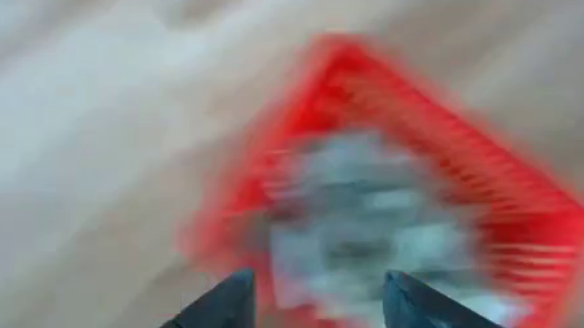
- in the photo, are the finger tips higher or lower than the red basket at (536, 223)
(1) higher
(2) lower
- 2
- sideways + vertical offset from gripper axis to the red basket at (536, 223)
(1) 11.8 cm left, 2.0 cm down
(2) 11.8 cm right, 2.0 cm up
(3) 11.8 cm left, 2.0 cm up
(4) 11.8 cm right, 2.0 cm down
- 4
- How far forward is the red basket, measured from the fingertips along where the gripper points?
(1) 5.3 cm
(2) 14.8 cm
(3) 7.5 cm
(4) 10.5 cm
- 4
